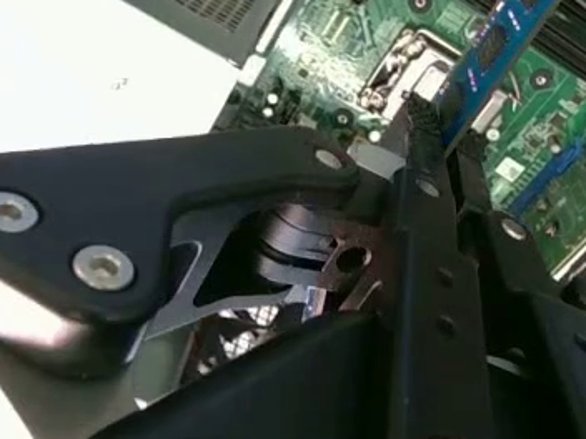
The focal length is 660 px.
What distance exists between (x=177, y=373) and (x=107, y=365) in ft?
0.709

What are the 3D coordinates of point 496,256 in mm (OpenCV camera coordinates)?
(35, 6, 111)

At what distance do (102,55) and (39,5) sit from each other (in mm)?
21

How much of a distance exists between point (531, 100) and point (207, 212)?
0.919 feet

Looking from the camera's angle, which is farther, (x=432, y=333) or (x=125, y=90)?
(x=125, y=90)

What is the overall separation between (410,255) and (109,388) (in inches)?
1.69

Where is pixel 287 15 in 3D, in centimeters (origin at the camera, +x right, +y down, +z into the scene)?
(-0.3, -10.3, 33.3)

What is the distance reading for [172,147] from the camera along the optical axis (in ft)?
0.325

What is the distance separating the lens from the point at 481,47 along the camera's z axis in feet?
0.512

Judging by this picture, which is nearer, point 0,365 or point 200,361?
point 0,365

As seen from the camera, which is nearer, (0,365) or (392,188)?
(0,365)

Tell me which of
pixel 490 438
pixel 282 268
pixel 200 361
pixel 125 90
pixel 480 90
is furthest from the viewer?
pixel 200 361

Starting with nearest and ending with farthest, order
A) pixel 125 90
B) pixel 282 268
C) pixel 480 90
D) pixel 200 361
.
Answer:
1. pixel 282 268
2. pixel 480 90
3. pixel 125 90
4. pixel 200 361

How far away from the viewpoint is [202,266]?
9.9cm

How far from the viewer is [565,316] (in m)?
0.095

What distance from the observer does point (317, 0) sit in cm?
32.0

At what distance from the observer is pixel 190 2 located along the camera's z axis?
0.689 feet

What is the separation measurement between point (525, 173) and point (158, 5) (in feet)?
0.766

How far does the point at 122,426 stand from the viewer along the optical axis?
2.52 inches

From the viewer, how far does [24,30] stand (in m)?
0.197

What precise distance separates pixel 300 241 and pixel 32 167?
0.143 feet

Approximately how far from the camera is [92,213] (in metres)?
0.081

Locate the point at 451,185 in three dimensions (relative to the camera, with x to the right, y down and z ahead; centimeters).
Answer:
(3.4, -0.7, 13.9)
